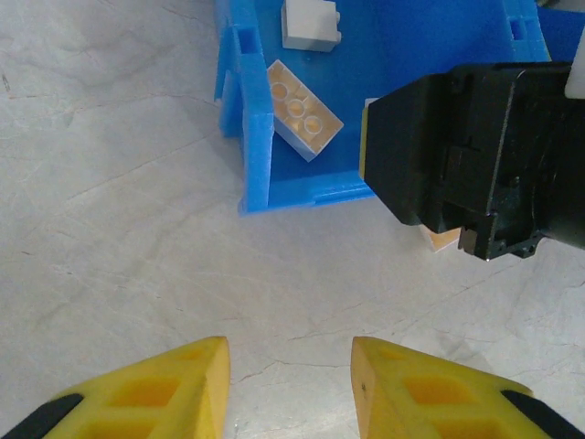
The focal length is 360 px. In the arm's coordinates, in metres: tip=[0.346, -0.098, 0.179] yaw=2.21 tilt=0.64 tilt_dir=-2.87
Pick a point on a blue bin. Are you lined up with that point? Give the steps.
Blue bin: pixel (397, 41)
Where the gripper would land if lowered vertically: (228, 304)
Error right in the picture ≈ 0.120 m
Error up in the picture ≈ 0.192 m
Picture right, in the arm's axes = (cos(yaw), sin(yaw)) = (cos(2.21), sin(2.21)) = (-0.597, 0.803)
Picture up, in the arm's axes = (-sin(yaw), cos(yaw)) = (-0.803, -0.597)
Move = error right · picture right + error up · picture up = 0.120 · (-0.597, 0.803) + 0.192 · (-0.803, -0.597) = (-0.226, -0.018) m
New position = tip + move = (0.346, -0.098) + (-0.226, -0.018) = (0.120, -0.116) m
Distance to move = √((-0.226)² + (-0.018)²) = 0.227 m
Lined up (within 0.02 m)? 0.227 ≥ 0.02, so no
